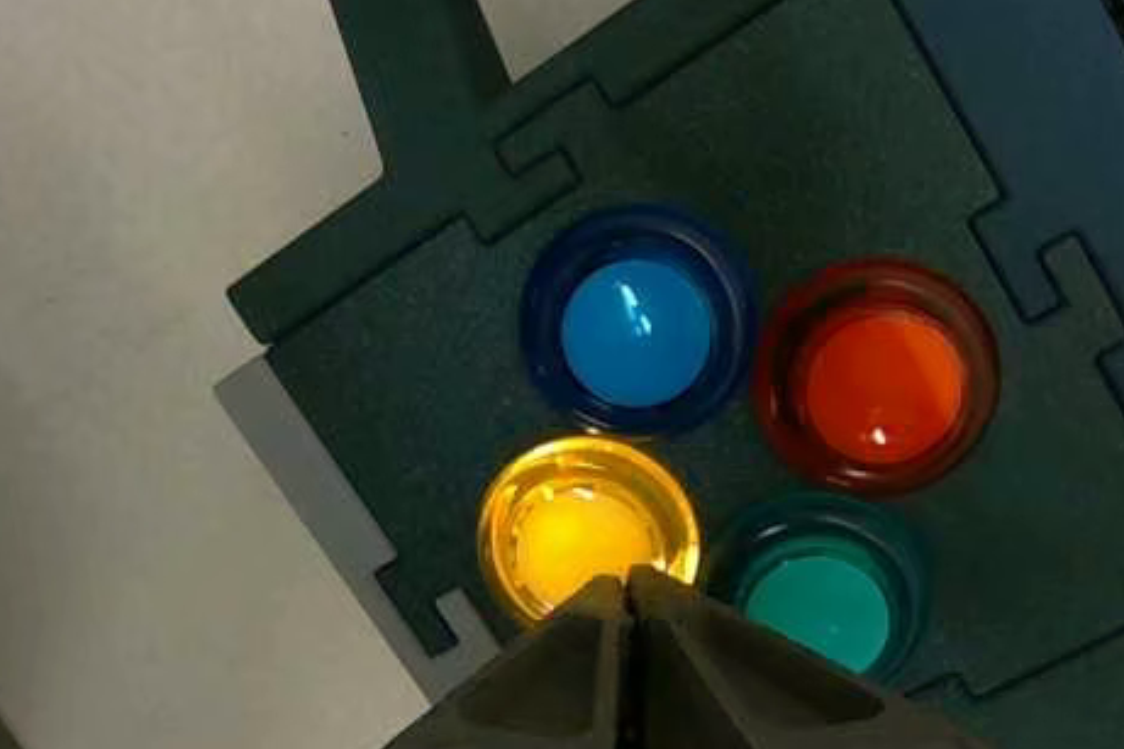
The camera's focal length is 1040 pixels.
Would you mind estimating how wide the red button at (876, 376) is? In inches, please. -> approx. 1.3 in
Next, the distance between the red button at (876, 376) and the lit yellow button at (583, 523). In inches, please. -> approx. 1.8 in
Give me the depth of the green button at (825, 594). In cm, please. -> approx. 14.4 cm
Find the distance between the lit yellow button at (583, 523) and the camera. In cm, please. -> approx. 14.8 cm
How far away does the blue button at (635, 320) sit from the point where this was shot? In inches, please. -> approx. 5.4 in
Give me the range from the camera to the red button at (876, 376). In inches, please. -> approx. 5.4 in
